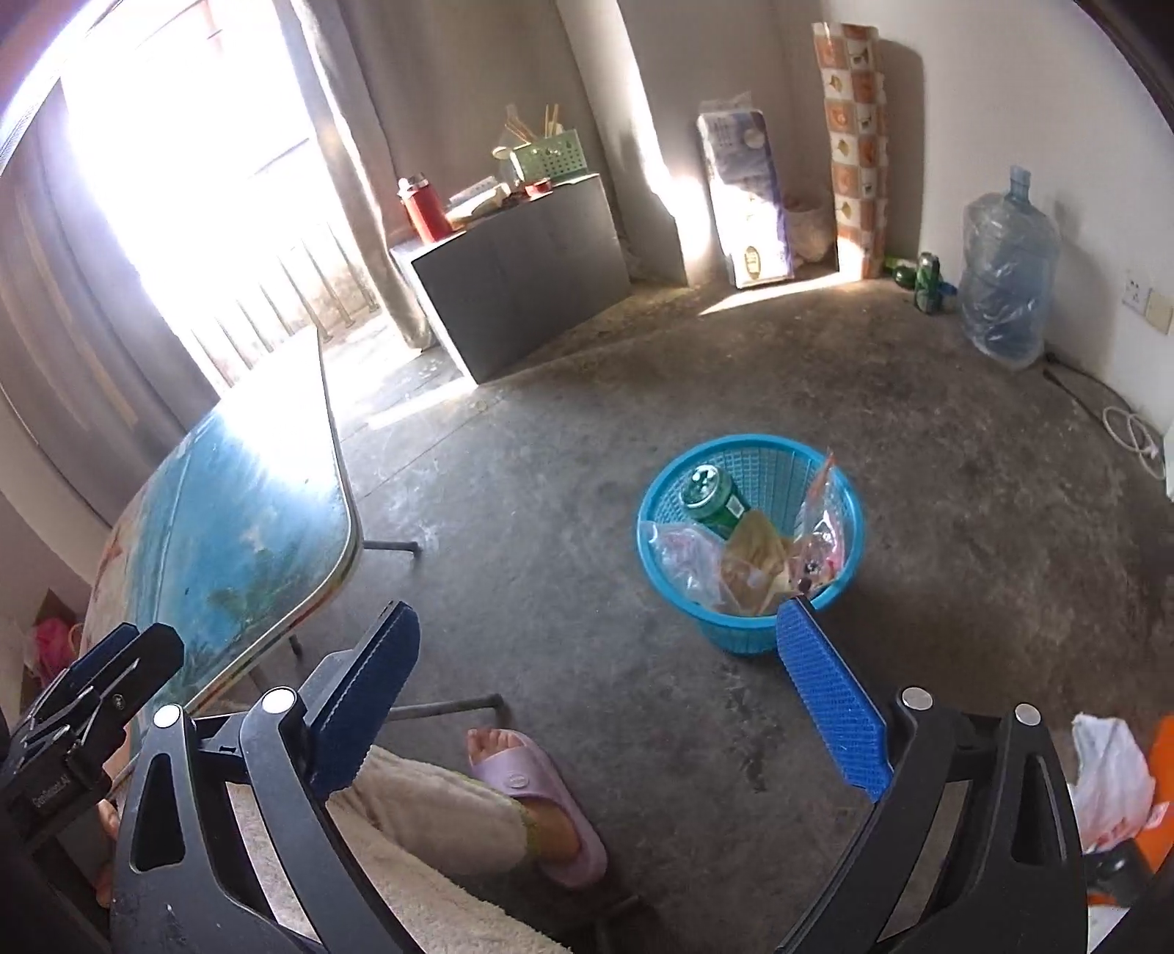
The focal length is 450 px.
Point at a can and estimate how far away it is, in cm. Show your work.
Location: (711, 498)
Edges: (687, 480), (742, 516)
Size in the image = sqrt((742 - 687)^2 + (516 - 480)^2) = 66 px
True size: about 7.8 cm
Depth = focal length * true size / size in the image = 450 * 7.8 / 66 = 53.2 cm
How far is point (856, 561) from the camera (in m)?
0.398
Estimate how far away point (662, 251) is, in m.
1.219
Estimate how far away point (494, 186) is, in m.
0.966
